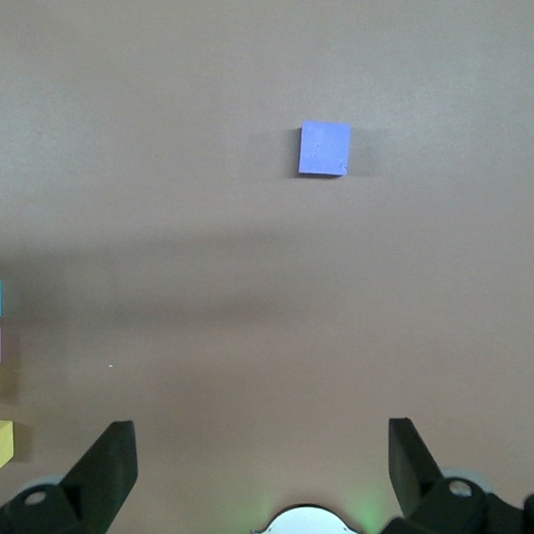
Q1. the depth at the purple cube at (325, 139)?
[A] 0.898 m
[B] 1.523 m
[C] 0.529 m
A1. [C] 0.529 m

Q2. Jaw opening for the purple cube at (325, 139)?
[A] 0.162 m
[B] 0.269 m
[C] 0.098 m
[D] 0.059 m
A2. [D] 0.059 m

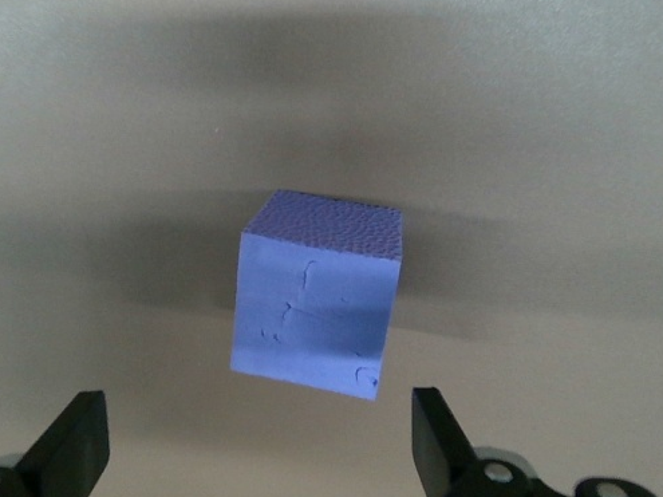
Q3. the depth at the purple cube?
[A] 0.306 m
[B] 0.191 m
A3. [B] 0.191 m

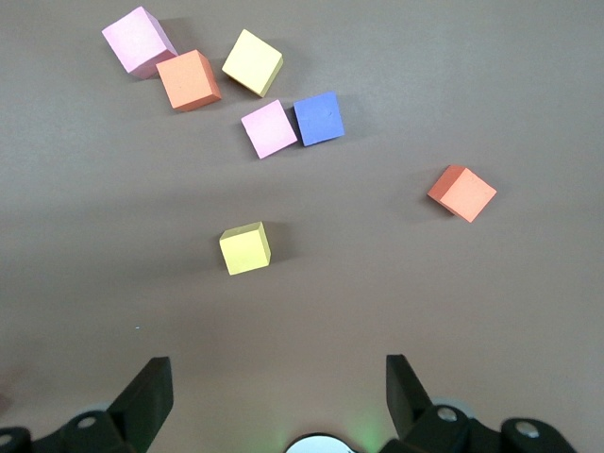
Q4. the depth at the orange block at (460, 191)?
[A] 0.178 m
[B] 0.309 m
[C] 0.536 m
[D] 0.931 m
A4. [C] 0.536 m

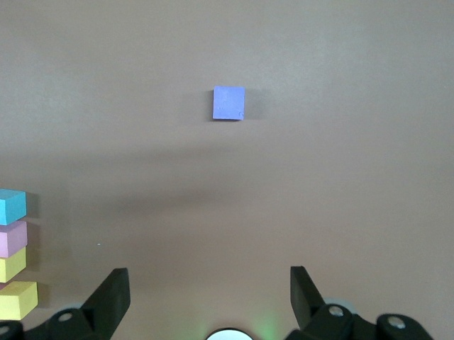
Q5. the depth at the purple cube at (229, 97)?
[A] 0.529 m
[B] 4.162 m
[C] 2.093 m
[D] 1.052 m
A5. [A] 0.529 m

